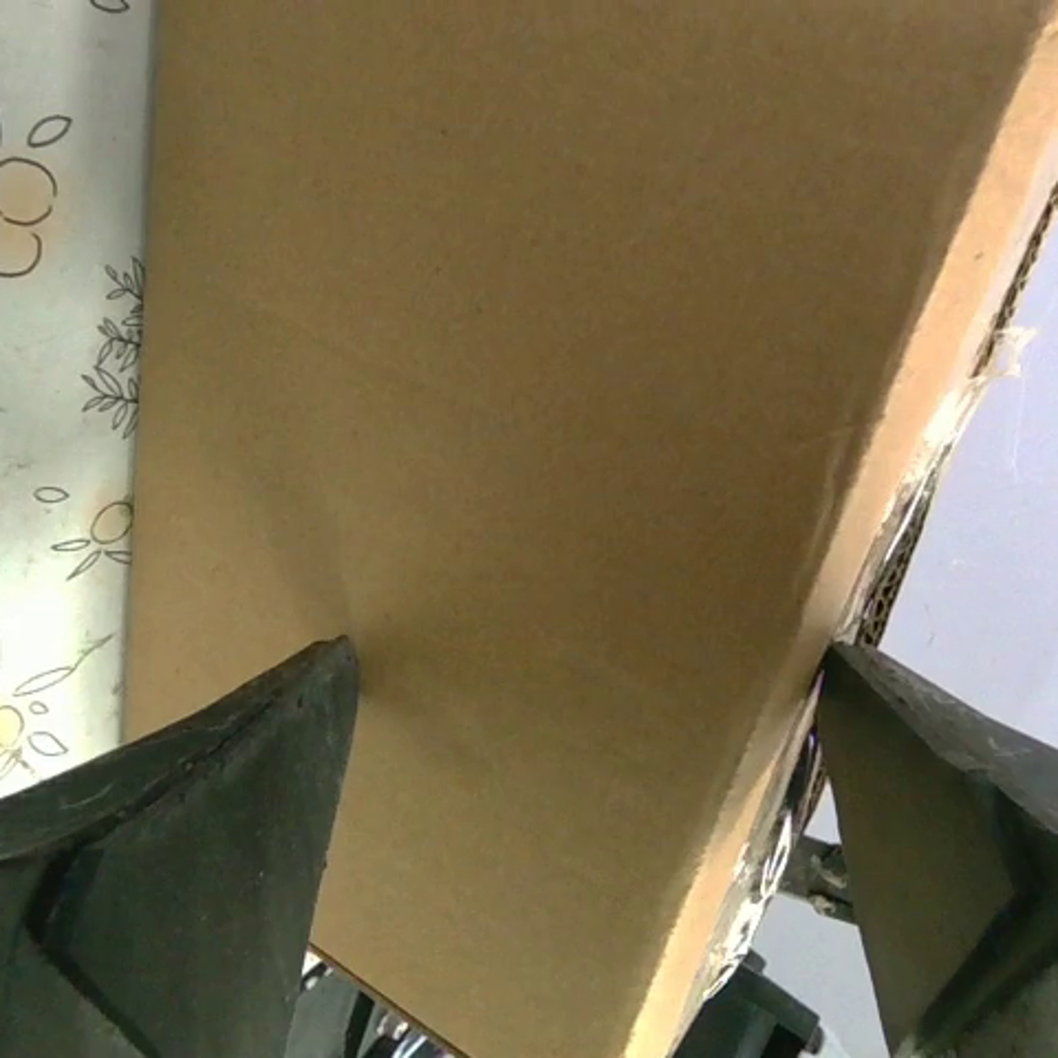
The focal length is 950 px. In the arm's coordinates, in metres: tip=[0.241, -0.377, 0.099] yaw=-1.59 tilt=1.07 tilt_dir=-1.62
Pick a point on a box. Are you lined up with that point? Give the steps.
Box: at (589, 247)
Spot straight below the gripper: (596, 658)
Error right in the picture ≈ 0.014 m
Error up in the picture ≈ 0.063 m
Picture right, in the arm's axes = (cos(yaw), sin(yaw)) = (cos(-1.59), sin(-1.59)) = (-0.019, -1.000)
Picture up, in the arm's axes = (-sin(yaw), cos(yaw)) = (1.000, -0.019)
Move = error right × picture right + error up × picture up = 0.014 × (-0.019, -1.000) + 0.063 × (1.000, -0.019) = (0.063, -0.015) m
Goal = tip + move = (0.241, -0.377) + (0.063, -0.015) = (0.304, -0.392) m
Distance to move = √(0.063² + (-0.015)²) = 0.065 m
Lined up (within 0.02 m)? 0.065 ≥ 0.02, so no
